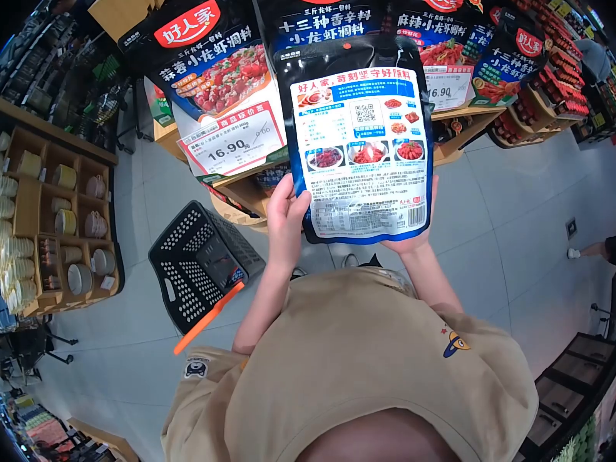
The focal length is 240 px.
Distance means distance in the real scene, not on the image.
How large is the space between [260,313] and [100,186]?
7.600ft

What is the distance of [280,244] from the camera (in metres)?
0.27

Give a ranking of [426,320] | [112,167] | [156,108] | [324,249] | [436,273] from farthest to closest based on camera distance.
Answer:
[112,167]
[324,249]
[156,108]
[436,273]
[426,320]

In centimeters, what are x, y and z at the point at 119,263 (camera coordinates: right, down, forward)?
(-162.0, 26.1, 154.2)

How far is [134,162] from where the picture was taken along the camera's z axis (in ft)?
5.51

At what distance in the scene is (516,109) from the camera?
106.7 centimetres

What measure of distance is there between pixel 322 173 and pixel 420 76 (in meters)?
0.18

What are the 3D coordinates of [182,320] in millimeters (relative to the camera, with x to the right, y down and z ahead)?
(-535, 371, 845)

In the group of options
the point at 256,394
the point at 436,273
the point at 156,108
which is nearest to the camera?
the point at 256,394

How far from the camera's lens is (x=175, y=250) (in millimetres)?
1144

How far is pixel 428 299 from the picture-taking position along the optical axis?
34.3cm

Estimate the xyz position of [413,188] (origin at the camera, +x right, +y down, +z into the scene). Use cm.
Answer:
(11.8, -4.8, 24.6)

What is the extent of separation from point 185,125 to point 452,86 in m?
0.49

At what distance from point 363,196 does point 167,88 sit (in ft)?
1.15

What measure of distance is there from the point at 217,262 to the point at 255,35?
53.50 inches

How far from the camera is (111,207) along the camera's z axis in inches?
64.92

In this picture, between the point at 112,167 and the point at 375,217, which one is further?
the point at 112,167

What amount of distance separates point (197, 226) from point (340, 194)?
1.09 m

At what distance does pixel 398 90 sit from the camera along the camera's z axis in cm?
22.4

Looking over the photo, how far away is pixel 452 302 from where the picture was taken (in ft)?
1.10

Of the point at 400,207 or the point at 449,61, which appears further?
the point at 449,61

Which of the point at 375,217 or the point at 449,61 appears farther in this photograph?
the point at 449,61

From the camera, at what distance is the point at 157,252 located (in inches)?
39.48
